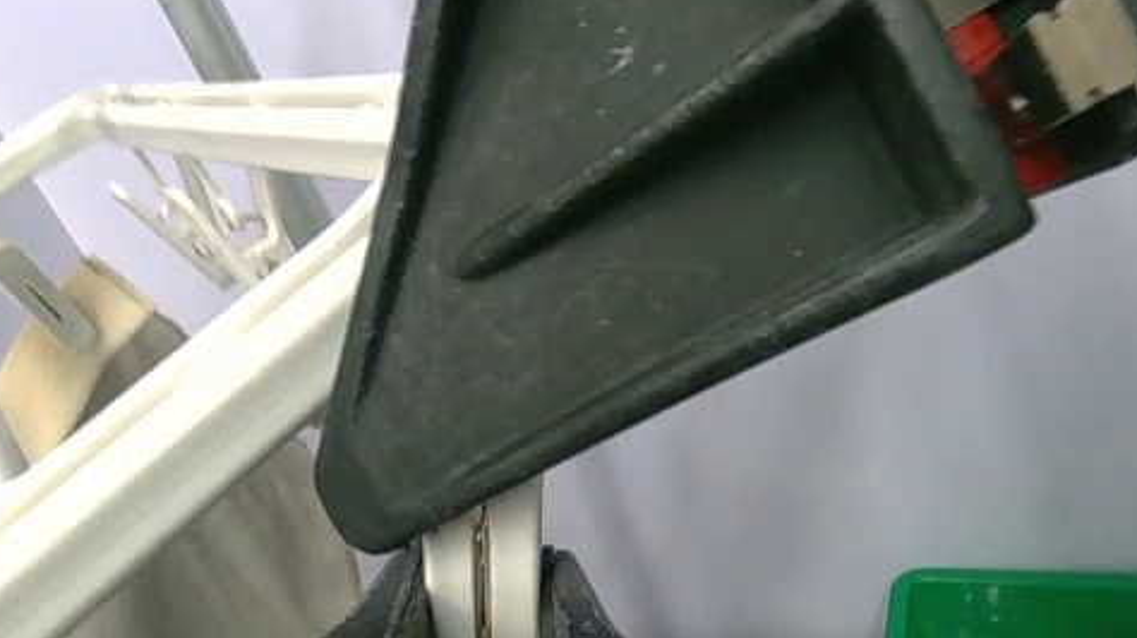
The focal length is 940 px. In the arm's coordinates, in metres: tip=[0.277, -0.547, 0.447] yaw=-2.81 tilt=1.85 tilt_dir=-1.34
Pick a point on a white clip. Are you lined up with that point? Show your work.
White clip: pixel (485, 550)
Spot straight below the gripper: (496, 566)
Offset right in the picture ≈ 0.008 m
Offset up in the picture ≈ -0.024 m
Picture right, in the arm's axes = (cos(yaw), sin(yaw)) = (cos(-2.81), sin(-2.81)) = (-0.946, -0.326)
Picture up, in the arm's axes = (-sin(yaw), cos(yaw)) = (0.326, -0.946)
Move = offset right * picture right + offset up * picture up = 0.008 * (-0.946, -0.326) + (-0.024) * (0.326, -0.946) = (-0.015, 0.020) m
Target = tip + move = (0.277, -0.547) + (-0.015, 0.020) = (0.262, -0.527) m
Distance to move = sqrt((-0.015)^2 + 0.020^2) = 0.025 m
Lined up (within 0.02 m)? 0.025 >= 0.02, so no
